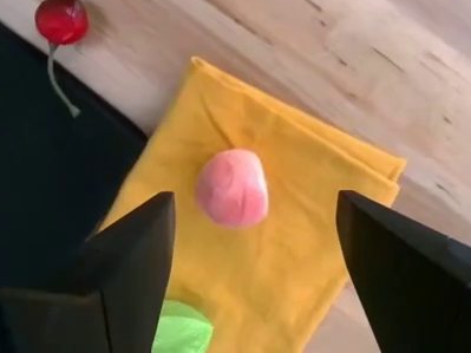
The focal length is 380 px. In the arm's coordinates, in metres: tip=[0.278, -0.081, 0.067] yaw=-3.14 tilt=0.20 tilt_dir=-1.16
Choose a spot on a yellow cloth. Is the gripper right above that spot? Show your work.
Yellow cloth: at (260, 275)
Going straight down, the gripper lands at: (261, 164)
Gap right in the picture ≈ 0.000 m
Gap up in the picture ≈ -0.062 m
Picture right, in the arm's axes = (cos(yaw), sin(yaw)) = (cos(-3.14), sin(-3.14)) = (-1.000, -0.002)
Picture up, in the arm's axes = (-sin(yaw), cos(yaw)) = (0.002, -1.000)
Move = gap right × picture right + gap up × picture up = 0.000 × (-1.000, -0.002) + (-0.062) × (0.002, -1.000) = (0.000, 0.062) m
New position = tip + move = (0.278, -0.081) + (0.000, 0.062) = (0.278, -0.019) m
Length of the move = √(0.000² + 0.062²) = 0.062 m
Lined up (within 0.02 m)? 0.062 ≥ 0.02, so no
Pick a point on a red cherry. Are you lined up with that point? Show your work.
Red cherry: at (60, 17)
Going straight down, the gripper lands at: (261, 164)
Gap right in the picture ≈ -0.086 m
Gap up in the picture ≈ 0.060 m
Picture right, in the arm's axes = (cos(yaw), sin(yaw)) = (cos(-3.14), sin(-3.14)) = (-1.000, -0.002)
Picture up, in the arm's axes = (-sin(yaw), cos(yaw)) = (0.002, -1.000)
Move = gap right × picture right + gap up × picture up = -0.086 × (-1.000, -0.002) + 0.060 × (0.002, -1.000) = (0.086, -0.060) m
New position = tip + move = (0.278, -0.081) + (0.086, -0.060) = (0.364, -0.141) m
Length of the move = √(0.086² + (-0.060)²) = 0.105 m
Lined up (within 0.02 m)? 0.105 ≥ 0.02, so no
